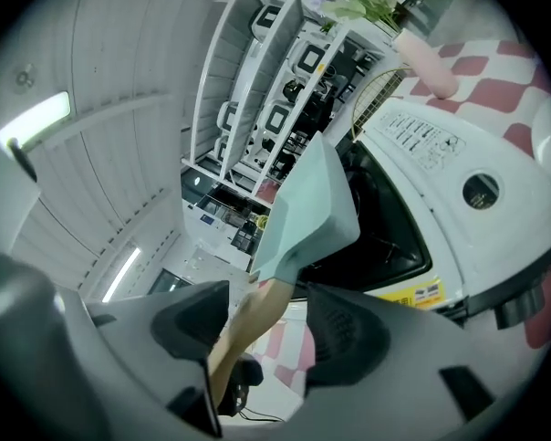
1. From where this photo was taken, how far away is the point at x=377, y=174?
The point at x=377, y=174 sits about 13.7 centimeters away.
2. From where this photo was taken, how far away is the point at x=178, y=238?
The point at x=178, y=238 sits about 372.6 centimeters away.
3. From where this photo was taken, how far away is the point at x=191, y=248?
The point at x=191, y=248 sits about 372.8 centimeters away.
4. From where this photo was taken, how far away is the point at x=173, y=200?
The point at x=173, y=200 sits about 284.0 centimeters away.
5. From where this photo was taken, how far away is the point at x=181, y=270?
The point at x=181, y=270 sits about 325.1 centimeters away.
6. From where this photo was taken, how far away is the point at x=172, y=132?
The point at x=172, y=132 sits about 167.3 centimeters away.
